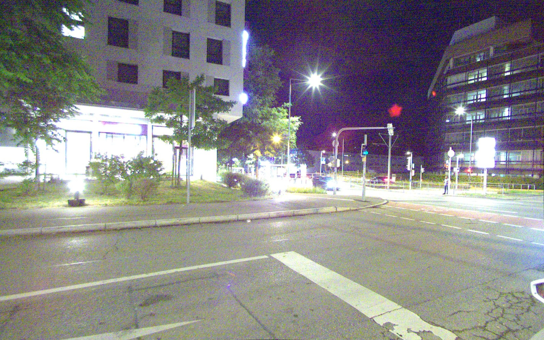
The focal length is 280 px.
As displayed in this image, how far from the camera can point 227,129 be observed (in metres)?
36.3

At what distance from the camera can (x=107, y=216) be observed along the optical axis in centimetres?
679

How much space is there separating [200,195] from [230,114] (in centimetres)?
1253

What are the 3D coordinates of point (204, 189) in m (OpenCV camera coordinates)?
(-3.44, 0.81, 13.71)

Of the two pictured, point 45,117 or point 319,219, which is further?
point 45,117

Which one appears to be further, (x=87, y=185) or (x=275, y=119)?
(x=275, y=119)

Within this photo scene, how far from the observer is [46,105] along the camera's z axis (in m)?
9.66

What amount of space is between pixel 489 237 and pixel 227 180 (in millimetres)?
13419

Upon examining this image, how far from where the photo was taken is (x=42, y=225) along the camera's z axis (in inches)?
225

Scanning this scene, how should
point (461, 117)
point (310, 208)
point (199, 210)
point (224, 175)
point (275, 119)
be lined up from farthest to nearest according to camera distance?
point (461, 117) → point (275, 119) → point (224, 175) → point (310, 208) → point (199, 210)

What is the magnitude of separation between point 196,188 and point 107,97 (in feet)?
32.8

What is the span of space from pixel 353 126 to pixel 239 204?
16.3 meters

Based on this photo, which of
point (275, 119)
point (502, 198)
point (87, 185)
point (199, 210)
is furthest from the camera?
point (275, 119)

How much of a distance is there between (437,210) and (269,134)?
21293mm

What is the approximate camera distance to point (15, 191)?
9.61 meters

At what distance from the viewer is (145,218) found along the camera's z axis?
6843 mm

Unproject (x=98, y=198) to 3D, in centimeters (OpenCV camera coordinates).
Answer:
(-575, 84, 914)

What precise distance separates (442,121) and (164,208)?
64.7m

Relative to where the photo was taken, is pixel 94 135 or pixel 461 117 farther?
pixel 461 117

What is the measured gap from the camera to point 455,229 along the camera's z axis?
739 cm

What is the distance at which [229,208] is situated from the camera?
28.7 ft

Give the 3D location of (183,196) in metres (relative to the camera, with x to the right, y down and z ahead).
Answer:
(-3.33, 0.87, 10.28)

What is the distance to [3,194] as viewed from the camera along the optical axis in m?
8.37
